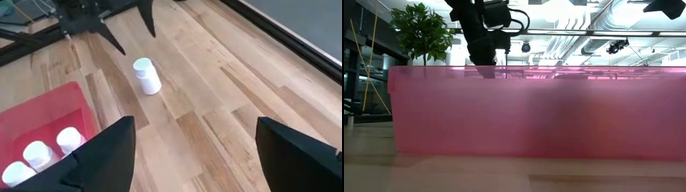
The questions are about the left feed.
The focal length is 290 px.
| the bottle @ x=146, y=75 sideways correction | 6.2 cm to the left |
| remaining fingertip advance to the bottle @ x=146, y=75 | 41.9 cm |
